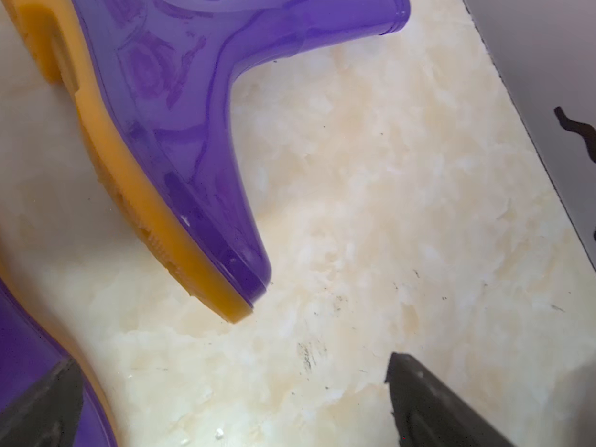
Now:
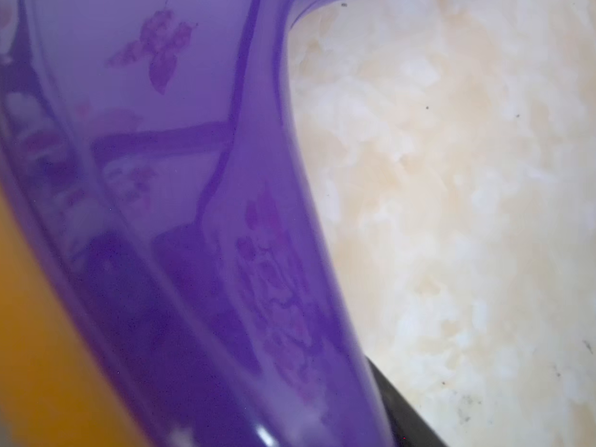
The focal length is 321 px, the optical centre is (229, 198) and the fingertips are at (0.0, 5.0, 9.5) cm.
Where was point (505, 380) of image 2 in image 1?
[363, 289]
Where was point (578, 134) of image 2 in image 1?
[419, 146]
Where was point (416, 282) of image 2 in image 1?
[312, 229]
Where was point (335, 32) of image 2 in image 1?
[269, 78]
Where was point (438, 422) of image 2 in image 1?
[320, 310]
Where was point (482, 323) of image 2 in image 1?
[351, 256]
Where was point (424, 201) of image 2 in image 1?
[319, 183]
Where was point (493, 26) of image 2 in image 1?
[370, 77]
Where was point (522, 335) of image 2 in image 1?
[375, 264]
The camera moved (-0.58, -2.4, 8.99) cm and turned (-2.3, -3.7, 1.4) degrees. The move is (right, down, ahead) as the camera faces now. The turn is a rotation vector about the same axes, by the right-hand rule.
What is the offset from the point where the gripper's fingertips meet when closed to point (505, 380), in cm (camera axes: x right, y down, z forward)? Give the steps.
Same point in image 1: (363, 289)
Lens distortion: small
With the camera's turn undone = (363, 289) rotated by (2.3, 3.7, -1.4) degrees = (389, 274)
Disparity in x = 389 - 505 = -116 px
Pixels from centre = 389 - 229 = 160 px
Depth = (focal length * move right - pixels from centre * move ahead) / disparity = (321 * (-0.58) - 160 * 8.99) / (-116) = (-186.18 - 1438.4) / (-116) = -1624.58 / (-116) = 14.0 cm
Right of the camera: about 12.1 cm
Down from the camera: about 7.4 cm
From the fingertips = (right, down, depth) - fingertips = (12.1, 7.4, 14.0) - (0.0, 5.0, 9.5) = (12.1, 2.4, 4.5) cm
Between the fingers? no
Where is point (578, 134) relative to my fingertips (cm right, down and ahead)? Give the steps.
Same point in image 1: (419, 146)
Lens distortion: small
With the camera's turn undone = (419, 146) rotated by (2.3, 3.7, -1.4) degrees = (448, 125)
Disparity in x = 448 - 578 = -130 px
Pixels from centre = 448 - 229 = 219 px
Depth = (focal length * move right - pixels from centre * move ahead) / disparity = (321 * (-0.58) - 219 * 8.99) / (-130) = (-186.18 - 1968.81) / (-130) = -2154.99 / (-130) = 16.6 cm
Right of the camera: about 18.1 cm
Down from the camera: about -3.1 cm
From the fingertips = (right, down, depth) - fingertips = (18.1, -3.1, 16.6) - (0.0, 5.0, 9.5) = (18.1, -8.1, 7.1) cm
Between the fingers? no
